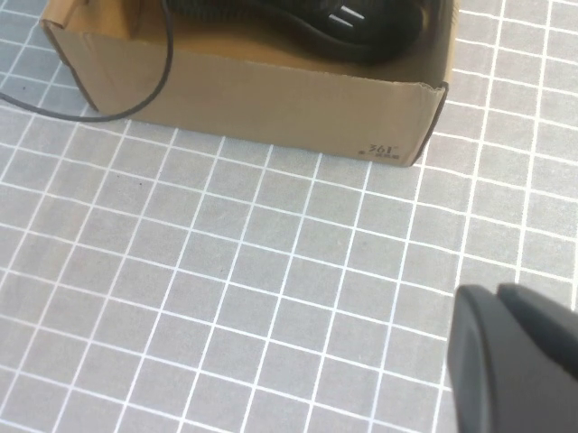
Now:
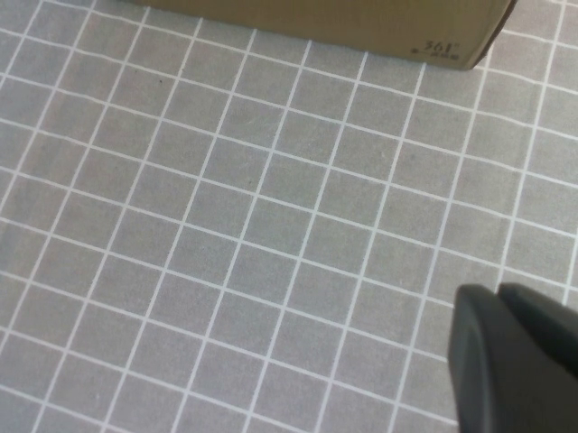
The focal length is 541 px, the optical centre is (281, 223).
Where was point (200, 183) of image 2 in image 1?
[176, 273]
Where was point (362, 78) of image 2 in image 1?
[318, 177]
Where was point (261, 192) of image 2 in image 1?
[232, 279]
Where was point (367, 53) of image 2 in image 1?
[321, 155]
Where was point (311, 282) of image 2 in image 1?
[278, 361]
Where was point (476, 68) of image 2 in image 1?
[414, 165]
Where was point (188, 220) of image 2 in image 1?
[165, 307]
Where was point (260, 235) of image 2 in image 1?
[231, 319]
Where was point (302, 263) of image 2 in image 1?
[270, 343]
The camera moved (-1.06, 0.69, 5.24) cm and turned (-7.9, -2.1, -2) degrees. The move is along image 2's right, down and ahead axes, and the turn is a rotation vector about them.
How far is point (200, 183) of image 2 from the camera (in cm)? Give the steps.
Match in image 1: (176, 273)
Lens distortion: small
With the camera's turn undone = (176, 273) rotated by (7.9, 2.1, 2) degrees = (196, 195)
Disparity in y = 195 − 183 = 12 px
Pixels from centre = 195 − 223 = -28 px
Depth = (focal length × move down − pixels from centre × move ahead) ÷ disparity = (541 × 0.69 − (-28) × 5.24) ÷ 12 = (373.29 − (-146.72)) ÷ 12 = 520.01 ÷ 12 = 43.3 cm
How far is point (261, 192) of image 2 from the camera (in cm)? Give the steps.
Match in image 1: (232, 279)
Lens distortion: small
With the camera's turn undone = (232, 279) rotated by (7.9, 2.1, 2) degrees = (252, 203)
Disparity in y = 203 − 192 = 11 px
Pixels from centre = 203 − 223 = -20 px
Depth = (focal length × move down − pixels from centre × move ahead) ÷ disparity = (541 × 0.69 − (-20) × 5.24) ÷ 11 = (373.29 − (-104.8)) ÷ 11 = 478.09 ÷ 11 = 43.5 cm
